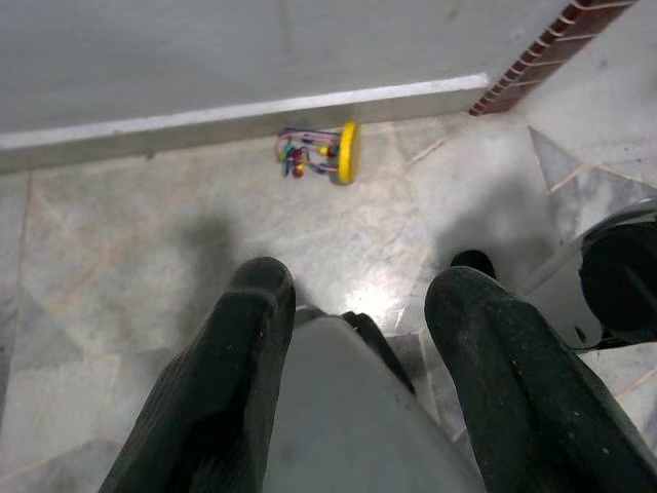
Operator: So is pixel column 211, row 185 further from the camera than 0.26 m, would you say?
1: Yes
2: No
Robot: 1
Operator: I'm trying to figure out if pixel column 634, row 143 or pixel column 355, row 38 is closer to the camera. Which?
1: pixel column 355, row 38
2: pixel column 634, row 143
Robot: 1
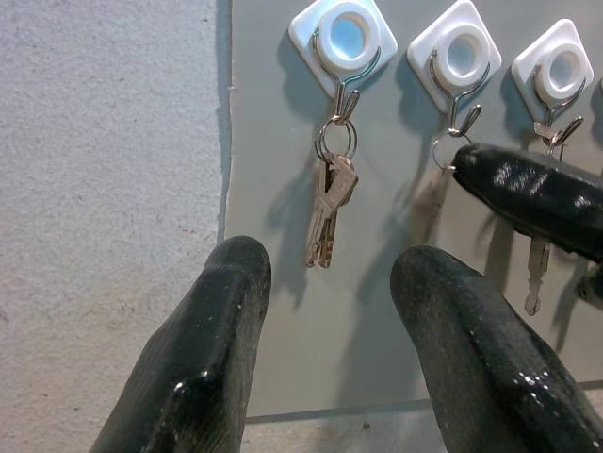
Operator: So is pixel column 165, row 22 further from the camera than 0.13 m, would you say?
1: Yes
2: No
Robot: 1
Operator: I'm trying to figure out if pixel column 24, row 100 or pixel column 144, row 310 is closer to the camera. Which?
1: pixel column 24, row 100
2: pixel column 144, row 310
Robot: 1
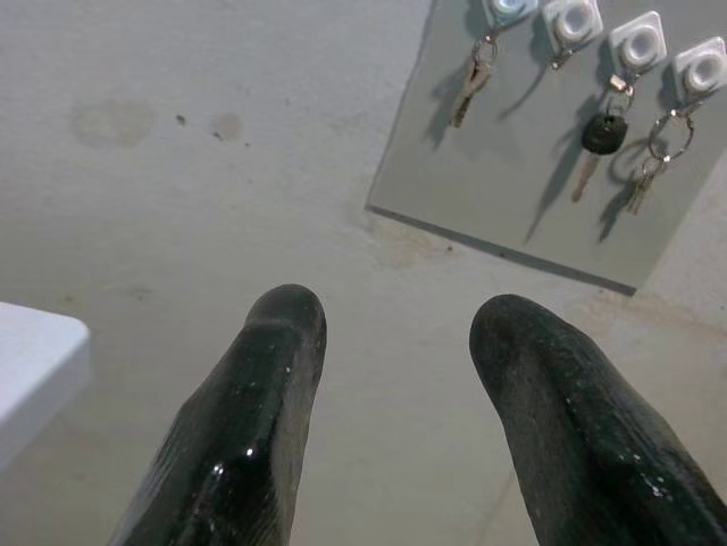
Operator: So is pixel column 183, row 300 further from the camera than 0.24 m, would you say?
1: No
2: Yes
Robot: 2
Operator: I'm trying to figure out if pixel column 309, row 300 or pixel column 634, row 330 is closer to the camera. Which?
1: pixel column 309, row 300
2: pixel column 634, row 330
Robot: 1
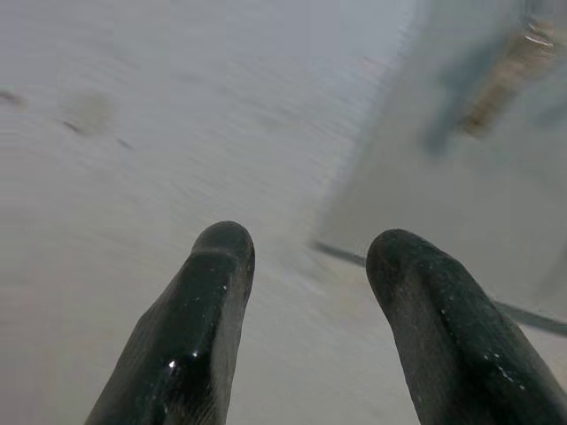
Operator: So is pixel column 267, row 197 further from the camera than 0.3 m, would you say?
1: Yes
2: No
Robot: 2
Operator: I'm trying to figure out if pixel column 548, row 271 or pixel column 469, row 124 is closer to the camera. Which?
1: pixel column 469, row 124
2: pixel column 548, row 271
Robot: 1
